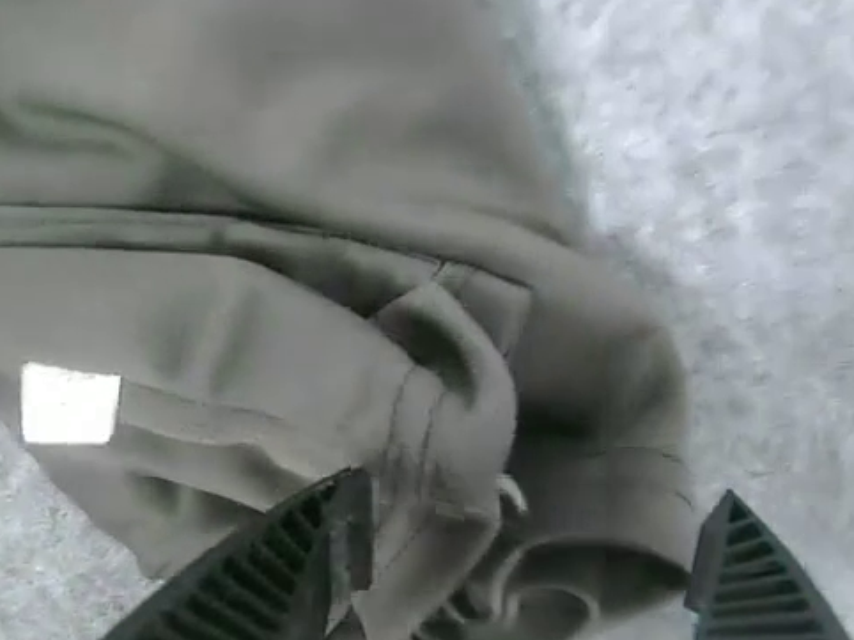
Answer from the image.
The real-world width of the small white label is close to 1.9 cm.
